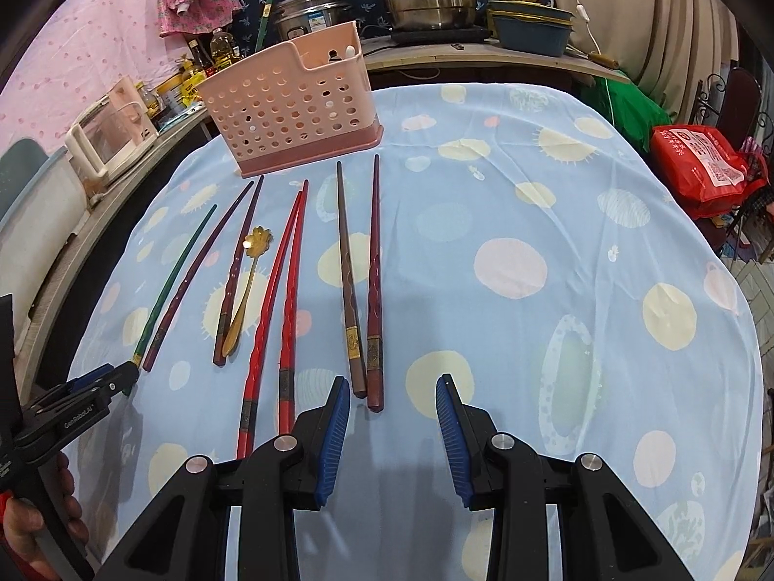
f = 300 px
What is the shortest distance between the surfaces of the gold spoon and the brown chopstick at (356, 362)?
70 mm
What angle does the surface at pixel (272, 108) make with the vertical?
1°
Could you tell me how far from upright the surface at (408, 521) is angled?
90°
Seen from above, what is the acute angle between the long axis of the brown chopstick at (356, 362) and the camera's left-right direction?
85°
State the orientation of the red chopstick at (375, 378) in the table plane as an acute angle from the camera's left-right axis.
89°
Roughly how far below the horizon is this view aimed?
52°
